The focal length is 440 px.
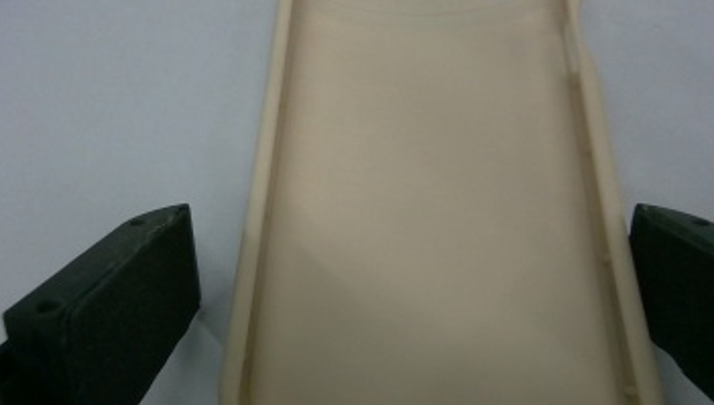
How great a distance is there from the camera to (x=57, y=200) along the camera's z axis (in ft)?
0.398

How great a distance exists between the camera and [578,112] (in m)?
0.117

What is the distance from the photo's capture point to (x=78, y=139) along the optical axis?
0.419 feet

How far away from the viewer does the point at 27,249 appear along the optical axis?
0.116 m

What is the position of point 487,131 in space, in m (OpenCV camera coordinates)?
(0.036, -0.020, 0.120)

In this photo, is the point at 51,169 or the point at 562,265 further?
the point at 51,169

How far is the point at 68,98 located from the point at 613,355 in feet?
0.512

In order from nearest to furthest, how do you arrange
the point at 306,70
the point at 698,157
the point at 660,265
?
the point at 660,265, the point at 698,157, the point at 306,70

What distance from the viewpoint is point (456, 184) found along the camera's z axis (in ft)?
0.323

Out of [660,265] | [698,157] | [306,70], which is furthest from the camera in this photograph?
[306,70]

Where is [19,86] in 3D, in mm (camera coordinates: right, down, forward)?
(-103, -35, 135)

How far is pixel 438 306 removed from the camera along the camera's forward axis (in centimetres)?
9.0

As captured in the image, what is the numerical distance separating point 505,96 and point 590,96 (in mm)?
22

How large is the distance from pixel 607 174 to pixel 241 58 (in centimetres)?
10.4

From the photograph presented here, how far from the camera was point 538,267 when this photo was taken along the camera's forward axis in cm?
9.0

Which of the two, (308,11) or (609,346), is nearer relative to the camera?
(609,346)

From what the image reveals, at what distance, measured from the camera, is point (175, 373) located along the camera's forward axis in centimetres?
9.1

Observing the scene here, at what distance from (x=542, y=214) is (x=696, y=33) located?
78mm

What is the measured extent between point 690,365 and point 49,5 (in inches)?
7.75

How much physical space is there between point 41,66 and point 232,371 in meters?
0.118

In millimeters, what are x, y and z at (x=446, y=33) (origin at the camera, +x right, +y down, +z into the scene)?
(27, -51, 131)

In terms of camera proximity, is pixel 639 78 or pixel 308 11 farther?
pixel 308 11

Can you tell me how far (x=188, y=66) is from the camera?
0.134m
